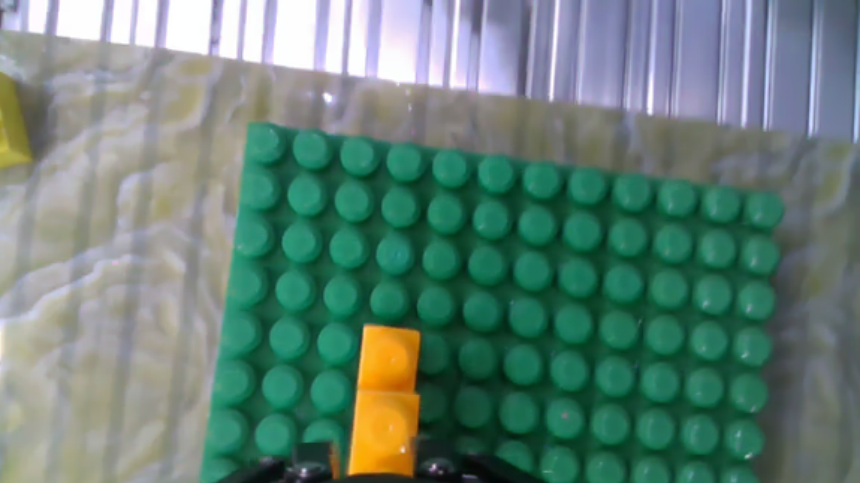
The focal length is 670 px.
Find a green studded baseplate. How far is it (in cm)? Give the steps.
Position in the image: (572, 277)
Edge pixels: (228, 302), (759, 370)
Apparent size = sqrt((759 - 228)^2 + (370 - 302)^2) = 535 px
True size ≈ 37.2 cm
Depth = focal length * true size / apparent size = 670 * 37.2 / 535 = 46.6 cm
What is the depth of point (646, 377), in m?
0.464
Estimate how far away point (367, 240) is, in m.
0.456
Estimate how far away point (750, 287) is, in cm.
47.7
